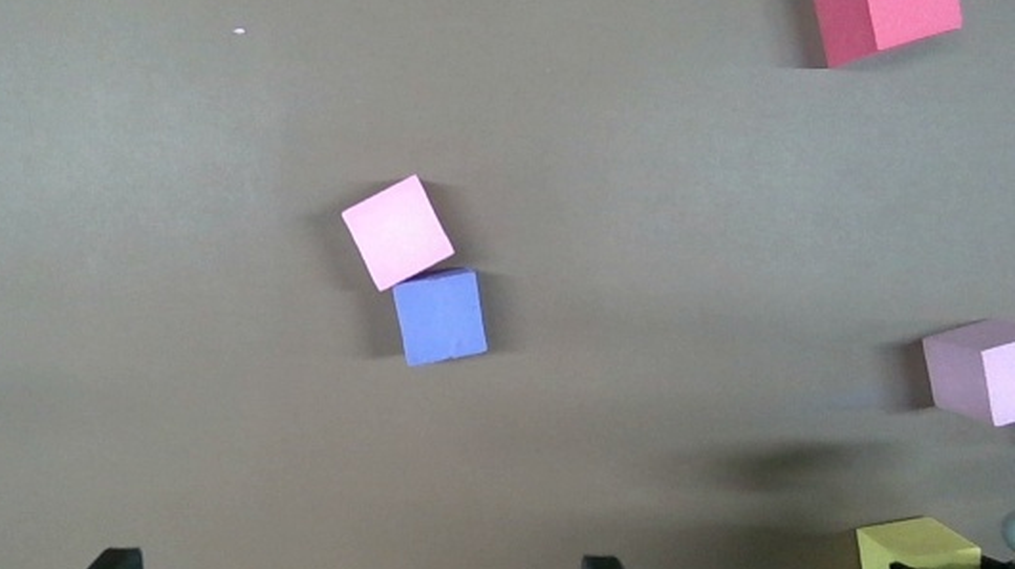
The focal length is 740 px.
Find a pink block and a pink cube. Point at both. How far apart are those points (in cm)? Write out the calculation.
Pink block: pixel (396, 230), depth ≈ 52.0 cm
Pink cube: pixel (893, 0), depth ≈ 50.4 cm
Difference across the image ≈ 37.6 cm
Depth difference = 52.0 - 50.4 = 1.6 cm
Straight-line distance = √(difference across the image² + depth difference²) = √(37.6² + 1.6²) = 37.6 cm
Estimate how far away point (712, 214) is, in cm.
58.1
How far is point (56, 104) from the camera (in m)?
0.56
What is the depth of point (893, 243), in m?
0.59
